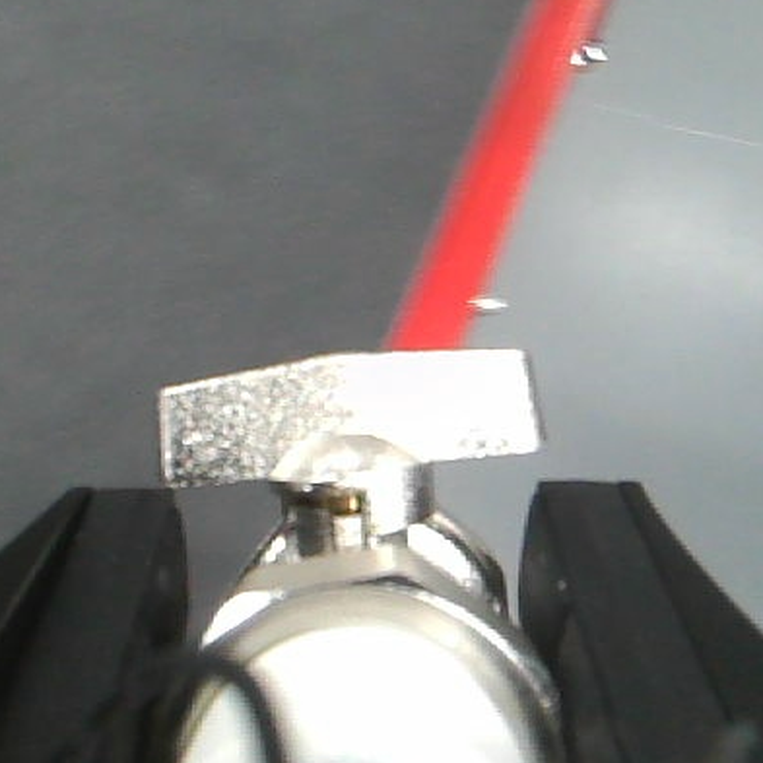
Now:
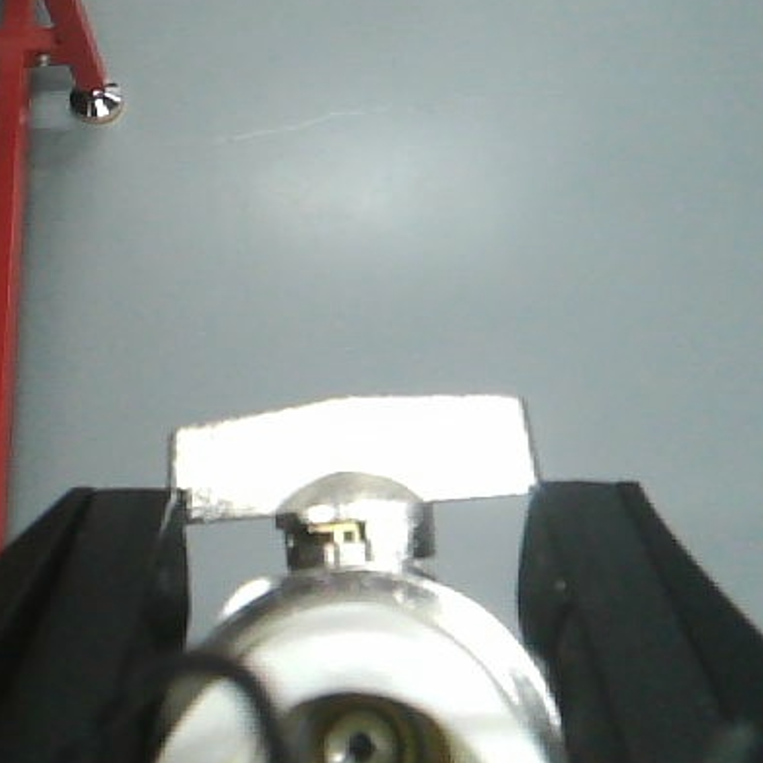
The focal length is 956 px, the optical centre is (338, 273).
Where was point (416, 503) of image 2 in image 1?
moved
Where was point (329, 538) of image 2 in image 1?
moved
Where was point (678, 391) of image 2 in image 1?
out of view
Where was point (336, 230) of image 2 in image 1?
[692, 207]
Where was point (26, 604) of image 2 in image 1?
on the gripper
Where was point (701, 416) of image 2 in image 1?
out of view
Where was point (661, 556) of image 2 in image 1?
on the gripper
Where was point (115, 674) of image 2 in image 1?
on the gripper
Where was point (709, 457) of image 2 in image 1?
out of view
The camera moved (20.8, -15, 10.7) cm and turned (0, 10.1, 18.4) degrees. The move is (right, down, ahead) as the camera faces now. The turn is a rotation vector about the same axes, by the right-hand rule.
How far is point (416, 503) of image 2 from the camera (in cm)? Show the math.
In image 1: it moved, so can't triangulate
Depth by eye ~ 16.7 cm
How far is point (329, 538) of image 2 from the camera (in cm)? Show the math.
In image 1: it moved, so can't triangulate
Depth by eye ~ 15.9 cm
